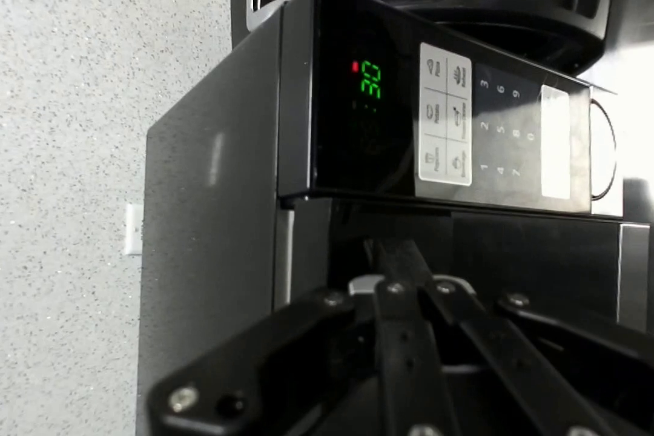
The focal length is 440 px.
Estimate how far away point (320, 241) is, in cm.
19.1
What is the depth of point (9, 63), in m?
0.554
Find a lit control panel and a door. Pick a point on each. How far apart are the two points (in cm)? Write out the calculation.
Lit control panel: at (466, 122), depth ≈ 22.9 cm
Door: at (531, 260), depth ≈ 24.7 cm
Difference across the image ≈ 8.4 cm
Depth difference = 24.7 - 22.9 = 1.8 cm
Straight-line distance = √(difference across the image² + depth difference²) = √(8.4² + 1.8²) = 8.6 cm
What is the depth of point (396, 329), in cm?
10.0
